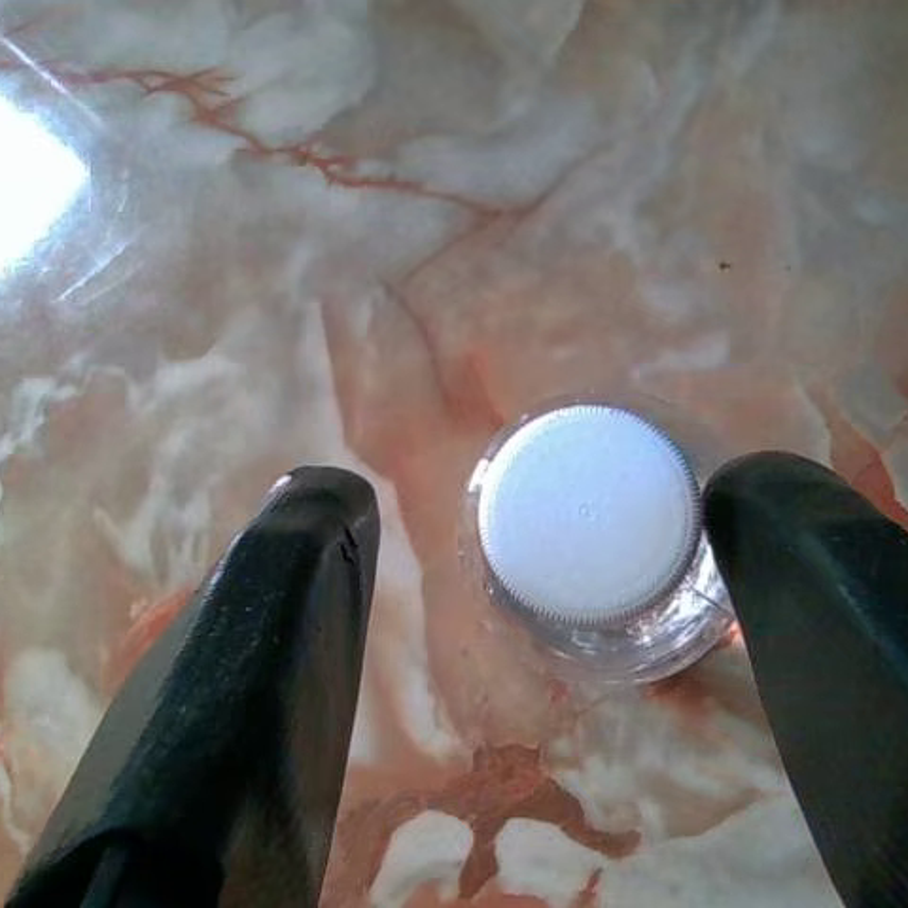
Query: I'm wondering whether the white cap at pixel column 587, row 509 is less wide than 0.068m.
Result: yes
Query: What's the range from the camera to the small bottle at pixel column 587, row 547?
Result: That's 9.4cm.
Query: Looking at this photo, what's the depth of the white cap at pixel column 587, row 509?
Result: Around 9.5cm.
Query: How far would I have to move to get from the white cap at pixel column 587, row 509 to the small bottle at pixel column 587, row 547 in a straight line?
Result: Best guess: 0.5cm.
